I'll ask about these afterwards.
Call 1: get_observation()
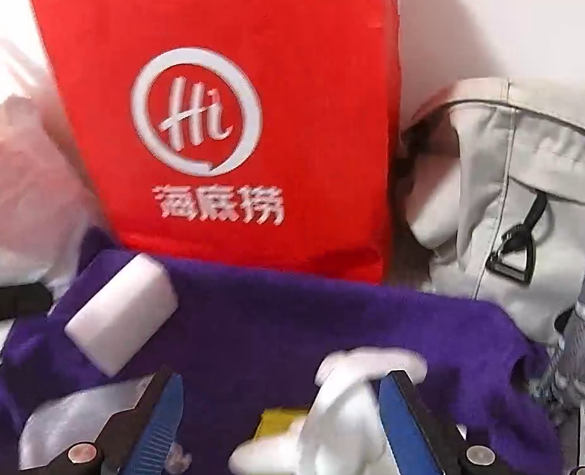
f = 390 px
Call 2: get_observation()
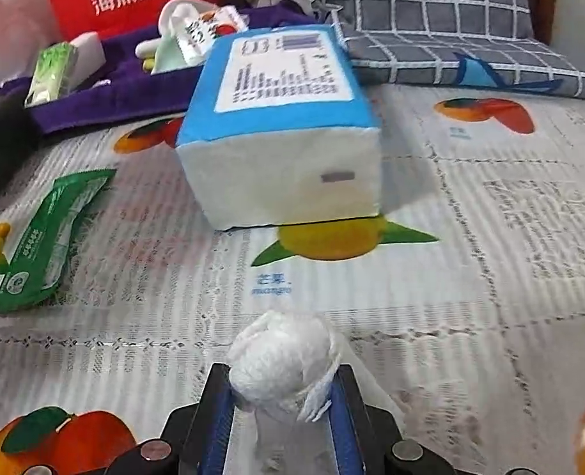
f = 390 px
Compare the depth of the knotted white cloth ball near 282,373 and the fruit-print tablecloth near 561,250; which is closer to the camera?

knotted white cloth ball

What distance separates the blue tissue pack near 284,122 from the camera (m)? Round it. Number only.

0.16

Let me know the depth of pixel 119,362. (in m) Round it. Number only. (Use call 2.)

0.15

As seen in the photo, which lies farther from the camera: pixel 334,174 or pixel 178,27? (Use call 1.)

pixel 334,174

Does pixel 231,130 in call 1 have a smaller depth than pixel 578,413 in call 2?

No

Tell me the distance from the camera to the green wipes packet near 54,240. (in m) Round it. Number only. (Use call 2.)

0.20

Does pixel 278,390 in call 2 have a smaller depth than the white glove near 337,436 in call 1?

Yes

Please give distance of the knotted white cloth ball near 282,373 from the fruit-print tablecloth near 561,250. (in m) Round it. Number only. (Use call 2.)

0.16

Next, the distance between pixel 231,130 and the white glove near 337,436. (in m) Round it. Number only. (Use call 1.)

0.17

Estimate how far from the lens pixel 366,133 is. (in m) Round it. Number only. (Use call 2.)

0.16

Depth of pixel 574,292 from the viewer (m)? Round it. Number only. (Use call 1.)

0.21

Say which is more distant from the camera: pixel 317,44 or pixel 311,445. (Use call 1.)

pixel 317,44

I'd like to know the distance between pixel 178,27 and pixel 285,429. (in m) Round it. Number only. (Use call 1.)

0.23

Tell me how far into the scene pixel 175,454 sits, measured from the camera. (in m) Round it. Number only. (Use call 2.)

0.07

